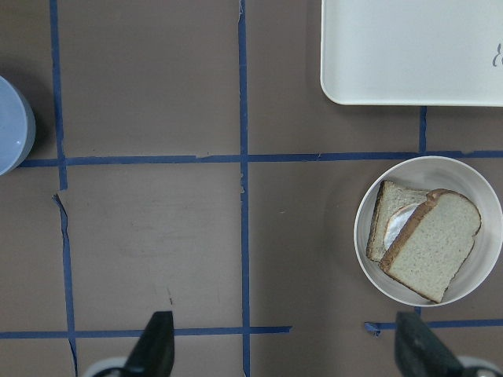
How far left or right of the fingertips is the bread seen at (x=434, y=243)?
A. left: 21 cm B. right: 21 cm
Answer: B
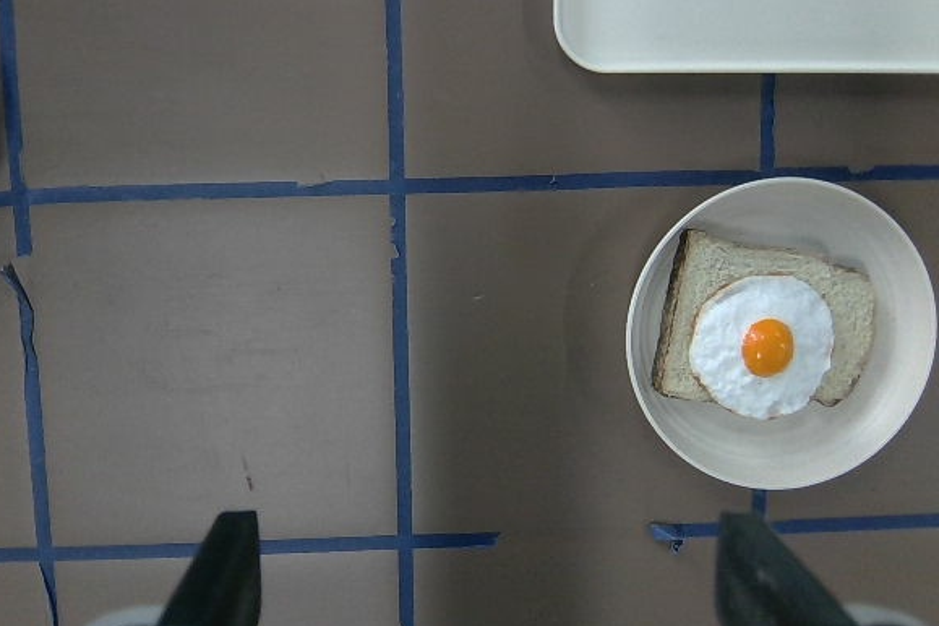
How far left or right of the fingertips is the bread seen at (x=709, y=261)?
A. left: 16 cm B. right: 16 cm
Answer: B
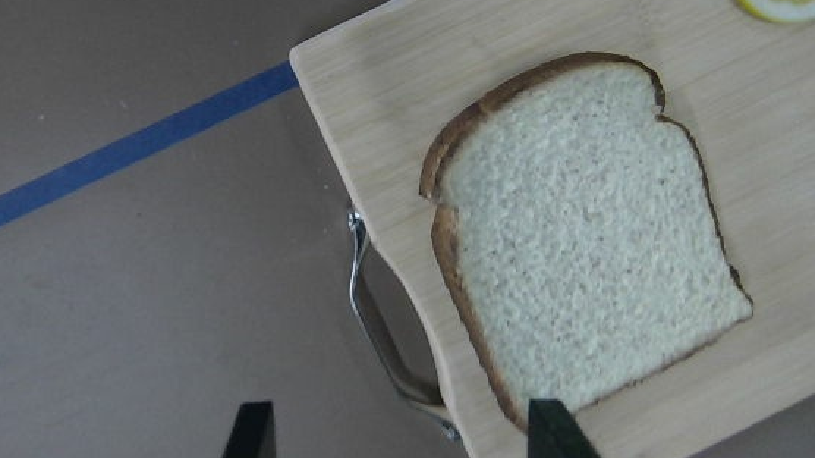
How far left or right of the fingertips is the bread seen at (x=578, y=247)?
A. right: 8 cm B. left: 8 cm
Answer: A
